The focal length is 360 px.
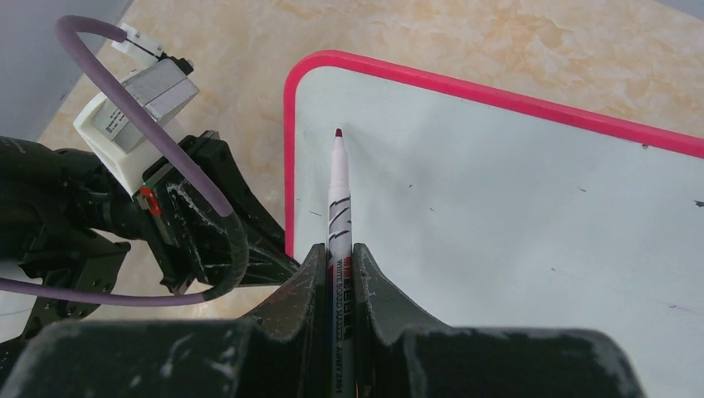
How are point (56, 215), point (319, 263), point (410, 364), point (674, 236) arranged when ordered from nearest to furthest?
point (410, 364) → point (319, 263) → point (674, 236) → point (56, 215)

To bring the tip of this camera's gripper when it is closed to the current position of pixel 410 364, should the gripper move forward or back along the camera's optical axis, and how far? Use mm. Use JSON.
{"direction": "back", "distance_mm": 117}

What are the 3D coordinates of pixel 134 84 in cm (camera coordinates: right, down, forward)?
(-10.6, -5.7, 17.3)

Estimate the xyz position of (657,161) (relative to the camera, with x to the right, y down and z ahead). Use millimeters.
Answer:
(127, -17, 148)

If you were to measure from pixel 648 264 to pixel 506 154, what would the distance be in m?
0.092

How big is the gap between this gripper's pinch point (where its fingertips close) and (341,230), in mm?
21

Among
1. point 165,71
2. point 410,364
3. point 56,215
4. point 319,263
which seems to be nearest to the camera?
point 410,364

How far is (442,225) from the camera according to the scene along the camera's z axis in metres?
0.203

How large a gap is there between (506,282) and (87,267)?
0.936ft

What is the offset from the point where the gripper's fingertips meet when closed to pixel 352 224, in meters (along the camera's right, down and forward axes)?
(0.004, -0.006, 0.074)

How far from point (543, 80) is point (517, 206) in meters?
0.256

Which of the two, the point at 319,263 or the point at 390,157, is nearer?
the point at 319,263

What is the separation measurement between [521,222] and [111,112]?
22.0 centimetres

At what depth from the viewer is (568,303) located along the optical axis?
206 millimetres

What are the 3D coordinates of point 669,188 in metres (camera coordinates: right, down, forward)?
(0.136, -0.006, 0.152)

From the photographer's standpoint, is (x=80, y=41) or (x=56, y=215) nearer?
(x=80, y=41)

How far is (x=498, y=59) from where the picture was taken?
379 millimetres

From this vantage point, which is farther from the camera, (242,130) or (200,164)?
(242,130)

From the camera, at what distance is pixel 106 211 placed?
24.2cm

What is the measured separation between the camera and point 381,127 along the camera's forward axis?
18.1 cm

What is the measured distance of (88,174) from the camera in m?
0.244

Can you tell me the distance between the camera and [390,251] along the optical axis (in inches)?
8.84

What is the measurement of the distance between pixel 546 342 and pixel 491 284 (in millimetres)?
196

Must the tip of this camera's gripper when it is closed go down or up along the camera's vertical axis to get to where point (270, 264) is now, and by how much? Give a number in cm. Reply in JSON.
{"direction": "down", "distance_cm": 2.4}

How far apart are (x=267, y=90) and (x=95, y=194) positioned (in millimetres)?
223

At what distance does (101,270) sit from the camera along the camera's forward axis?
0.271 metres

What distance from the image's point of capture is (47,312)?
25.0 cm
